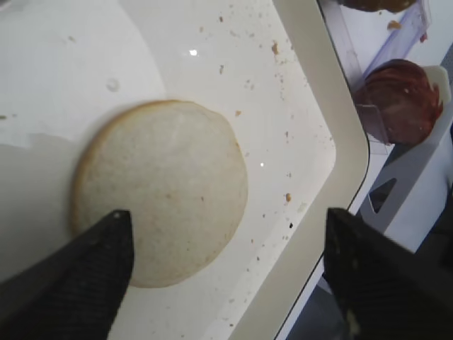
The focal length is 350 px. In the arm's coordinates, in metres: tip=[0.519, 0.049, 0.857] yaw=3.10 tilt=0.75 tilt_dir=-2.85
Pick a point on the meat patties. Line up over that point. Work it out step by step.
Meat patties: at (398, 100)
Going straight down, the gripper lands at: (148, 199)
Error right in the image: about 0.182 m
Error up in the image: about 0.046 m
Image right, in the arm's axes = (cos(yaw), sin(yaw)) = (cos(3.10), sin(3.10)) = (-0.999, 0.042)
Image up, in the arm's axes = (-sin(yaw), cos(yaw)) = (-0.042, -0.999)
Move = error right * image right + error up * image up = 0.182 * (-0.999, 0.042) + 0.046 * (-0.042, -0.999) = (-0.184, -0.038) m
Goal = tip + move = (0.519, 0.049) + (-0.184, -0.038) = (0.335, 0.011) m
Distance to move = sqrt((-0.184)^2 + (-0.038)^2) = 0.188 m
Lined up before the move (within 0.02 m)? 0.188 >= 0.02, so no
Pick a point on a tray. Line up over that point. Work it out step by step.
Tray: at (339, 141)
Going straight down, the gripper lands at: (148, 199)
Error right in the image: about 0.177 m
Error up in the image: about 0.014 m
Image right, in the arm's axes = (cos(yaw), sin(yaw)) = (cos(3.10), sin(3.10)) = (-0.999, 0.042)
Image up, in the arm's axes = (-sin(yaw), cos(yaw)) = (-0.042, -0.999)
Move = error right * image right + error up * image up = 0.177 * (-0.999, 0.042) + 0.014 * (-0.042, -0.999) = (-0.177, -0.007) m
Goal = tip + move = (0.519, 0.049) + (-0.177, -0.007) = (0.342, 0.042) m
Distance to move = sqrt((-0.177)^2 + (-0.007)^2) = 0.177 m
Lined up before the move (within 0.02 m)? 0.177 >= 0.02, so no
